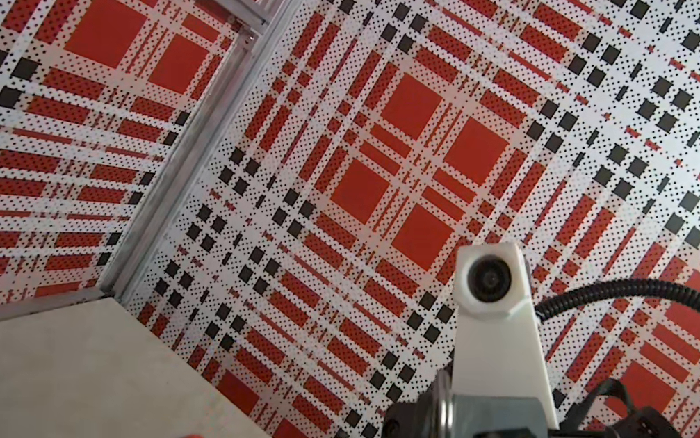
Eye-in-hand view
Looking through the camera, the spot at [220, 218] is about 0.788 m away.
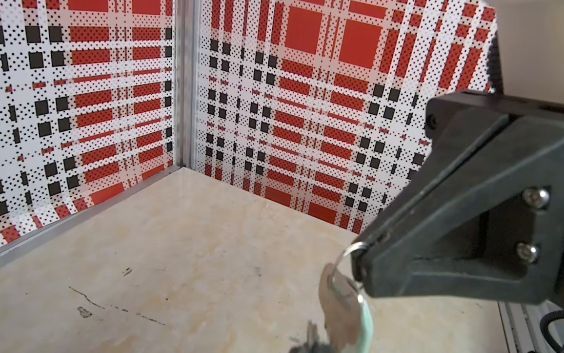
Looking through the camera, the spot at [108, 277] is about 0.494 m away.
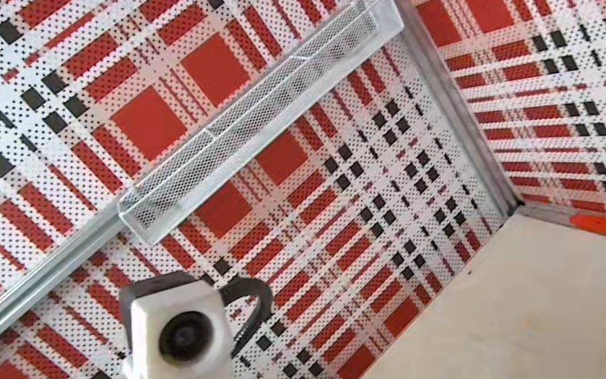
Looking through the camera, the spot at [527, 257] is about 0.719 m away.
